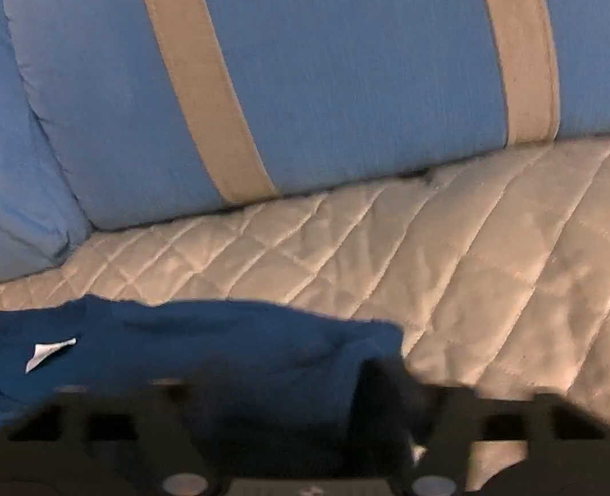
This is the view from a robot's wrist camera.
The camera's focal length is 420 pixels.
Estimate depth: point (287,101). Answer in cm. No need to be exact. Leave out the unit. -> 27
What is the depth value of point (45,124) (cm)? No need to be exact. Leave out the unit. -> 31
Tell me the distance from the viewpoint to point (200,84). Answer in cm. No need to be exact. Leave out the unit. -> 27
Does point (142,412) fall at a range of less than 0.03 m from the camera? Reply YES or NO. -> NO.
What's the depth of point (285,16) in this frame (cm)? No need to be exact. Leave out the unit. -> 24
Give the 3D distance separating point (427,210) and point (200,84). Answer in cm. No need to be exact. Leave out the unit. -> 17
